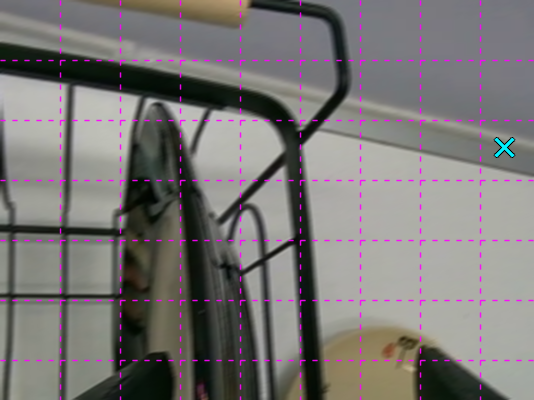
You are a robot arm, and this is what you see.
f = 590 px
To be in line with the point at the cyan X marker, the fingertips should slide 16.7cm to the right.
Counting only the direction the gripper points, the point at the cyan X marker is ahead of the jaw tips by 32.2cm.
